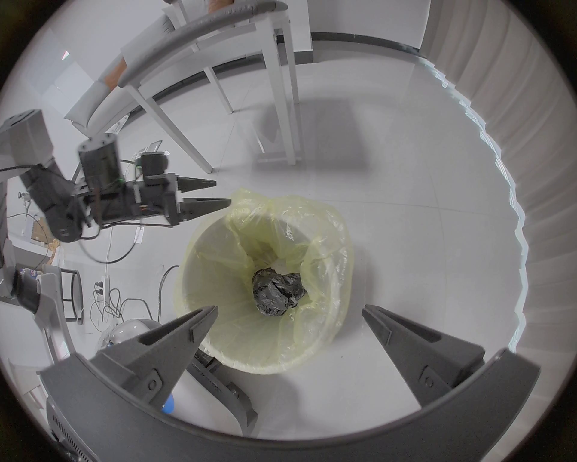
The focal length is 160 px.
<question>the spot at <206, 265> further than 50 cm from cam</question>
<answer>Nope.</answer>
<question>distance from camera to the spot at <300, 327>, in cm? Number only.</question>
<answer>20.0</answer>
<question>How far is it from the spot at <300, 327> over to the spot at <401, 154>, in cm? Number only.</question>
<answer>63.3</answer>
